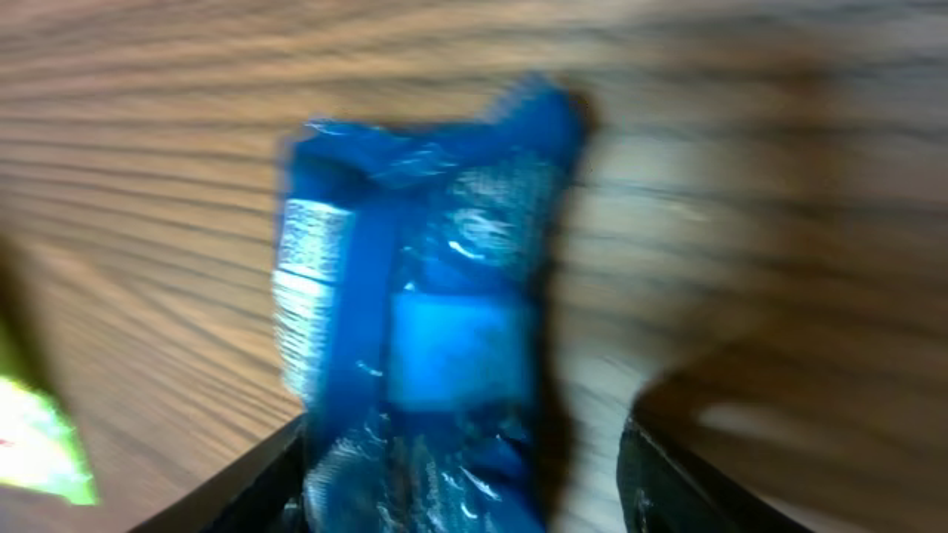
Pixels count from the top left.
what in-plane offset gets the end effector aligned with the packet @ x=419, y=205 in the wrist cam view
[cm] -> The lateral and vertical move bringing the gripper in line with the packet @ x=419, y=205 is 0.9 cm left and 4.5 cm up.
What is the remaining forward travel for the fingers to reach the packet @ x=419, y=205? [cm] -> Measured along the approach axis, the fingertips are short of the packet @ x=419, y=205 by 1.0 cm.
